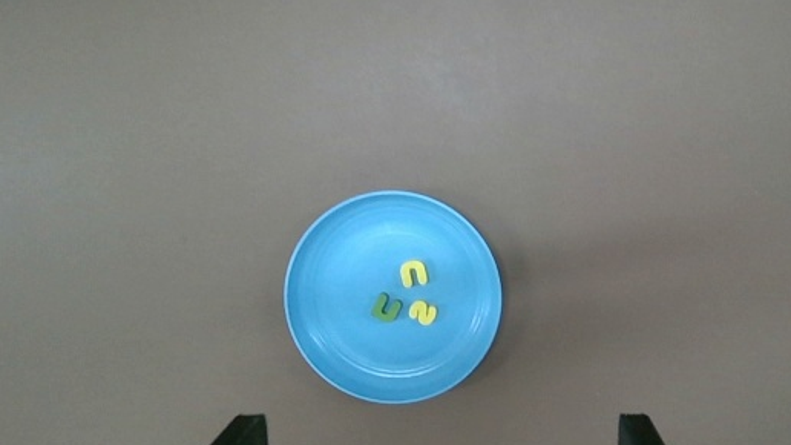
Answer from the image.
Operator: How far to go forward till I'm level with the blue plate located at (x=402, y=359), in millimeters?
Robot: 391
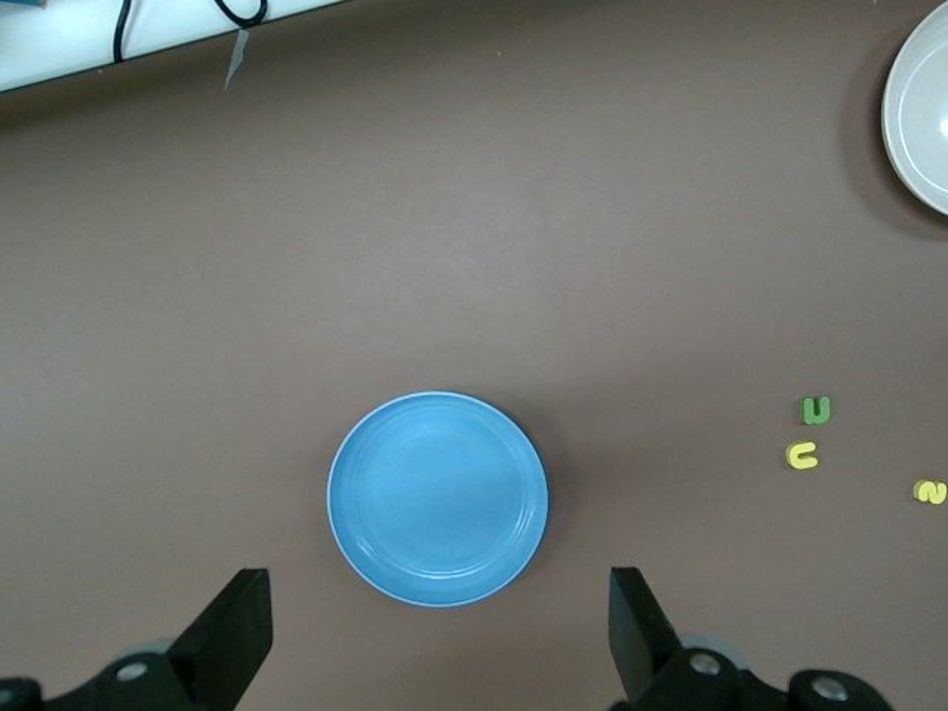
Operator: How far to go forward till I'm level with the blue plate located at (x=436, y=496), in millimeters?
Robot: 360
